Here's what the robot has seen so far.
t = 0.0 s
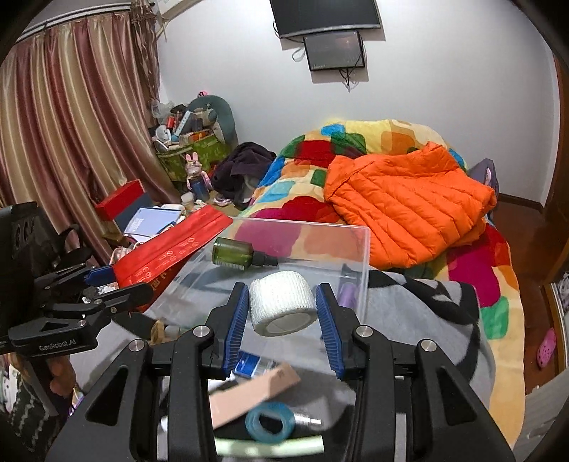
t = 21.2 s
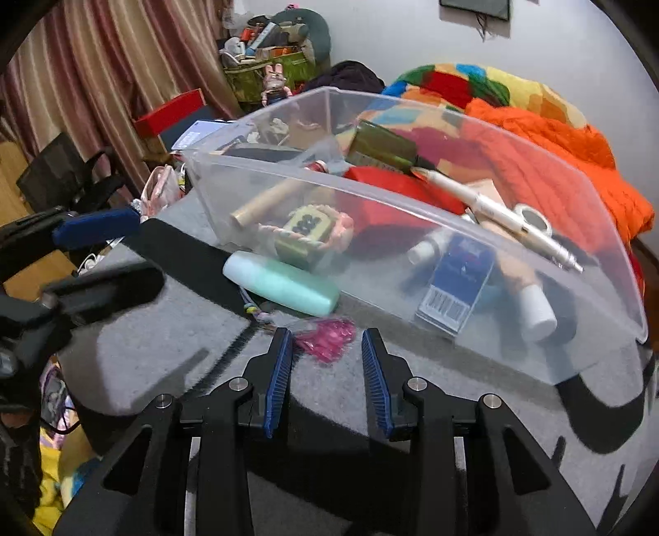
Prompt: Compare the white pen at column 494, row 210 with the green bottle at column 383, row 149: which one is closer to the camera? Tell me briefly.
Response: The white pen is closer.

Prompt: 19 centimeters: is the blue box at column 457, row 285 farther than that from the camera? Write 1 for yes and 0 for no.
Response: 0

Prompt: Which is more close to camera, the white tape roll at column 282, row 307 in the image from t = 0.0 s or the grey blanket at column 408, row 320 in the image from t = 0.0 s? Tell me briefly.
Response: The white tape roll is in front.

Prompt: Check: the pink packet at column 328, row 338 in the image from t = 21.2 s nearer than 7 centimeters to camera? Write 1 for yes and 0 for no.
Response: 0

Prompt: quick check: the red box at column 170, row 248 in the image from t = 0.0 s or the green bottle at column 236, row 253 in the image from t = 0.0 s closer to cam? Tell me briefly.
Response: That would be the red box.

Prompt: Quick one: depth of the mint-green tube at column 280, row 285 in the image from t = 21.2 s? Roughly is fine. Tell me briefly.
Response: Around 13 centimeters.

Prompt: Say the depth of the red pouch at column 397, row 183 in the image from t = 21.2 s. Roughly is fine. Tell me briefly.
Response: About 16 centimeters from the camera.

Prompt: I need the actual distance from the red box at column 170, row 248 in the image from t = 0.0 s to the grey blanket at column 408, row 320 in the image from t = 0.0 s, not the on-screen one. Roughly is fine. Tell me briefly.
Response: My estimate is 26 centimeters.

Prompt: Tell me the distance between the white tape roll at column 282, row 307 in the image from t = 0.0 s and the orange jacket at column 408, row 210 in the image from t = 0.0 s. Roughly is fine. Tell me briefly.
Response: My estimate is 43 centimeters.

